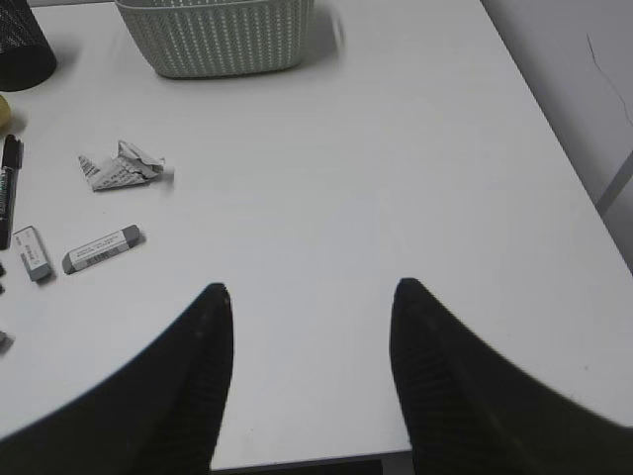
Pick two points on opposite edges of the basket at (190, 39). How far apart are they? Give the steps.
Actual span: about 17.5 cm
Edges: (134, 39), (306, 39)
Apparent span = 306 - 134 = 172 px
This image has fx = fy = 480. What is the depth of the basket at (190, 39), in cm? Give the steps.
Distance = focal length * actual span / apparent span = 480 * 17.5 / 172 = 48.8 cm
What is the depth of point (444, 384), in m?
0.08
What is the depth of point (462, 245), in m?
0.40
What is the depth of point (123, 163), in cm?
43.8
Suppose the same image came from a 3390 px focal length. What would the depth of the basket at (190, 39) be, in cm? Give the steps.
Distance = focal length * actual span / apparent span = 3390 * 17.5 / 172 = 344.9 cm
